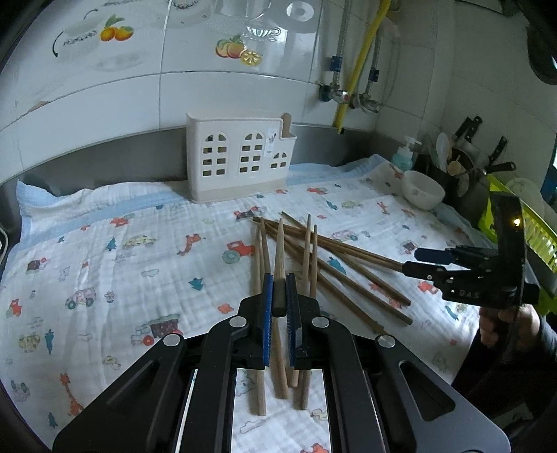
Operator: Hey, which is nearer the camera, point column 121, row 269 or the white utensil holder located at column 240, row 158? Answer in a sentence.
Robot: Of the white utensil holder located at column 240, row 158 and point column 121, row 269, the one nearer the lens is point column 121, row 269.
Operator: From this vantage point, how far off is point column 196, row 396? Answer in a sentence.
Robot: Relative to the camera, point column 196, row 396 sits at a depth of 3.8 cm.
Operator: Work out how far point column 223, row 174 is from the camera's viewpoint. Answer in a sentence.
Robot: The range from the camera to point column 223, row 174 is 33.2 cm.
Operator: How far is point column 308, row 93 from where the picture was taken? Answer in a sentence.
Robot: Relative to the camera, point column 308, row 93 sits at a depth of 44.6 cm.
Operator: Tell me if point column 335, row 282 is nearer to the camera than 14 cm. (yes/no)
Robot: No.
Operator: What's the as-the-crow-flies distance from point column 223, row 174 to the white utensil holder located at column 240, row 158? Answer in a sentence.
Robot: A string stretched from point column 223, row 174 to the white utensil holder located at column 240, row 158 would measure 3.8 cm.
